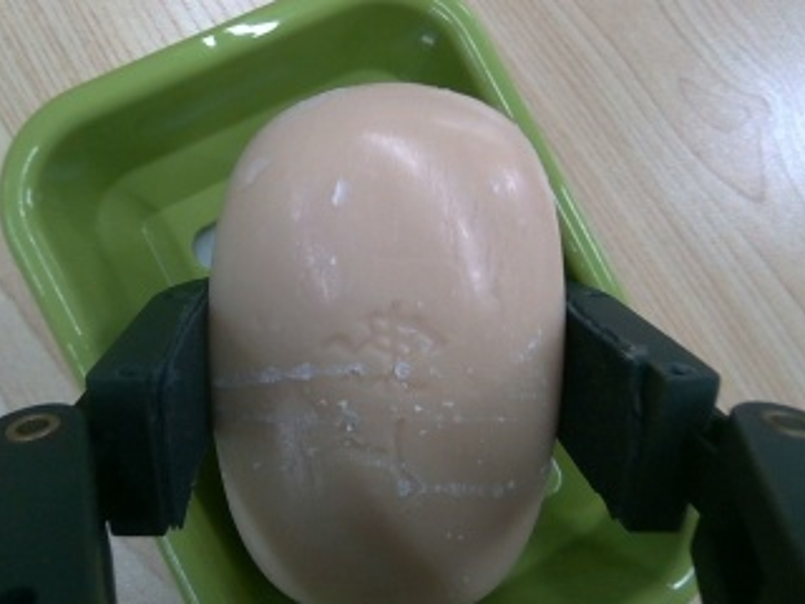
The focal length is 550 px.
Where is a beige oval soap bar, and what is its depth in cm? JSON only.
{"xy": [386, 273], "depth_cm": 7.7}
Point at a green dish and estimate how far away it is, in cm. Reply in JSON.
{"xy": [122, 154], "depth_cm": 10.3}
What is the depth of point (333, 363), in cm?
7.9
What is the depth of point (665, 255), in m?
0.138
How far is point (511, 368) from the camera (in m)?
0.081
